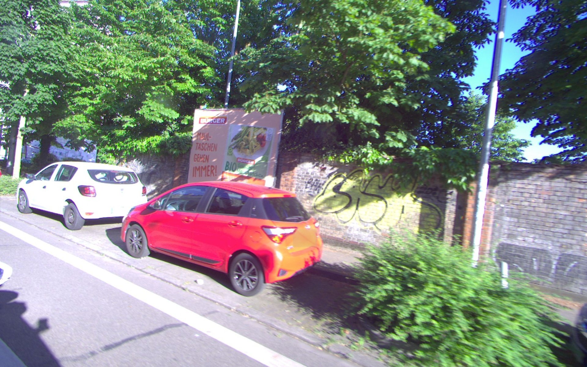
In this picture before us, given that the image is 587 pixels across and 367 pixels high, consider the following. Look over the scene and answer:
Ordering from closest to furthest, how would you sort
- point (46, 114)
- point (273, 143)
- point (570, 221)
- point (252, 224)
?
point (252, 224)
point (570, 221)
point (273, 143)
point (46, 114)

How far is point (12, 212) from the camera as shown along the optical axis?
8.12 m

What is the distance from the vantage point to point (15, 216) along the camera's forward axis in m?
7.76

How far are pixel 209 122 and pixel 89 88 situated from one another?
8.31 metres

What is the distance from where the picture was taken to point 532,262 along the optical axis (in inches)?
217

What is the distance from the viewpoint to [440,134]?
8551mm

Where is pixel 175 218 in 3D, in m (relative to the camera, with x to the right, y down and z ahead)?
(-1.95, 0.42, 4.96)

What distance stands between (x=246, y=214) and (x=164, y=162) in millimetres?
8015

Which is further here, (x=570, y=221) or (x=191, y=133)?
(x=191, y=133)

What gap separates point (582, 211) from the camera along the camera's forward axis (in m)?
5.22

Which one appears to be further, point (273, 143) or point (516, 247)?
point (273, 143)

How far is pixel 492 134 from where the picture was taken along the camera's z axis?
5.64m

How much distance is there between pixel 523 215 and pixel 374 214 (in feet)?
9.20

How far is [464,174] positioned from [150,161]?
10.5 metres

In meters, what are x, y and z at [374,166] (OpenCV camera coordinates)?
(1.84, -0.55, 7.01)

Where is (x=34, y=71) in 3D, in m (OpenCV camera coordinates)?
(-9.17, -4.06, 10.61)

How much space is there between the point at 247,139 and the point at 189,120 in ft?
10.2

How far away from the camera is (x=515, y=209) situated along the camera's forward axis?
18.7 feet

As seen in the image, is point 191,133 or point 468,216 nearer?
point 468,216

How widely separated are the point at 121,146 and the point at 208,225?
965cm

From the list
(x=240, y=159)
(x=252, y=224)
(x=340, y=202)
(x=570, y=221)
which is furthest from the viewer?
(x=240, y=159)

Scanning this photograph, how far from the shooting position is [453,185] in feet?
20.3

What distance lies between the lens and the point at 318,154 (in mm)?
7808
